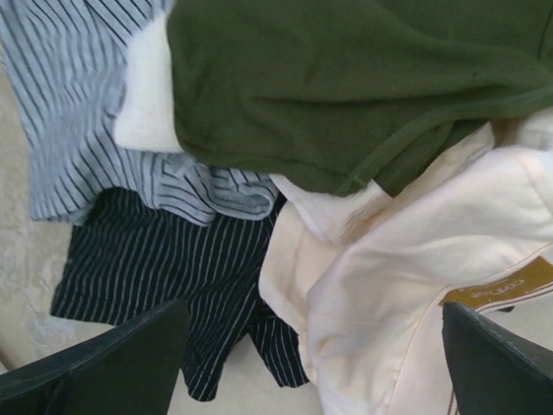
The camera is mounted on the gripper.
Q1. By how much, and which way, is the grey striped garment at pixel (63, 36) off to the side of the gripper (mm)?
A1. 148 mm left

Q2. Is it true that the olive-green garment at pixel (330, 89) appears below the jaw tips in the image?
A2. No

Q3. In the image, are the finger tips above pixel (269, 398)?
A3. Yes

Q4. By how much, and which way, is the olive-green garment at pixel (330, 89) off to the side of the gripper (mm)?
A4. 6 mm right

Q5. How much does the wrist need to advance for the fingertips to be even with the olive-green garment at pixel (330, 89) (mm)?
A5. Around 86 mm

